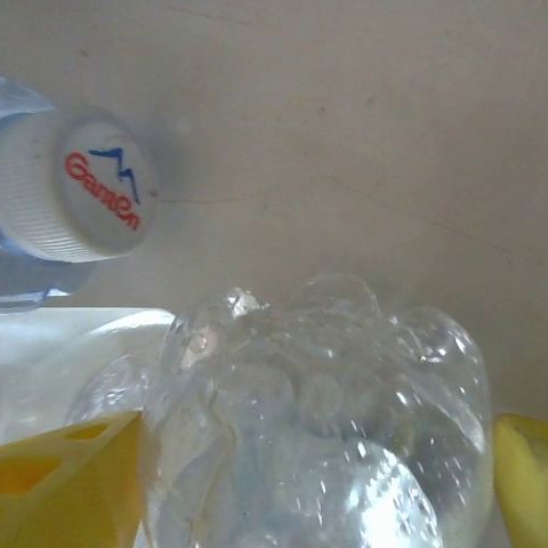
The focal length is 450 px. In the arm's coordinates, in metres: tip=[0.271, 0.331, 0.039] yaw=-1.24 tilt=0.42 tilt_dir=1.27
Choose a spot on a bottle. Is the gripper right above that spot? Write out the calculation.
Bottle: at (56, 196)
Where the gripper would land: (322, 434)
Gap right in the picture: about -0.049 m
Gap up in the picture: about 0.049 m
Picture right, in the arm's axes = (cos(yaw), sin(yaw)) = (cos(-1.24), sin(-1.24)) = (0.325, -0.946)
Picture up, in the arm's axes = (-sin(yaw), cos(yaw)) = (0.946, 0.325)
Move = gap right * picture right + gap up * picture up = -0.049 * (0.325, -0.946) + 0.049 * (0.946, 0.325) = (0.030, 0.062) m
Target = tip + move = (0.271, 0.331) + (0.030, 0.062) = (0.301, 0.393) m
Distance to move = sqrt(0.030^2 + 0.062^2) = 0.069 m
Lined up (within 0.02 m)? 0.069 >= 0.02, so no
